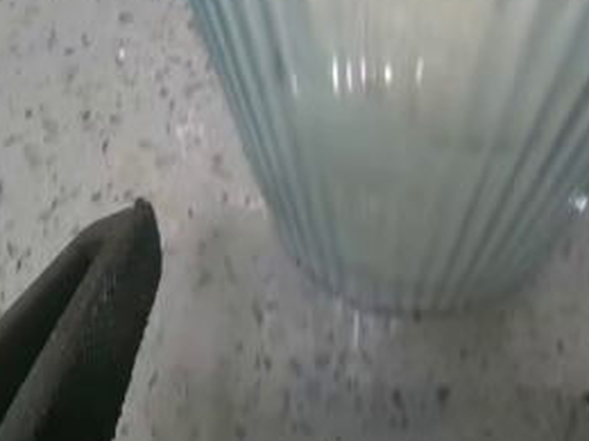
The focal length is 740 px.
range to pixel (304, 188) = 11.5 cm
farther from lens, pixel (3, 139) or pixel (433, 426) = pixel (3, 139)
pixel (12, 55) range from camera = 19.7 cm
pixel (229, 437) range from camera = 14.8 cm
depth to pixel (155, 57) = 19.5 cm
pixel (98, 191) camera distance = 17.7 cm
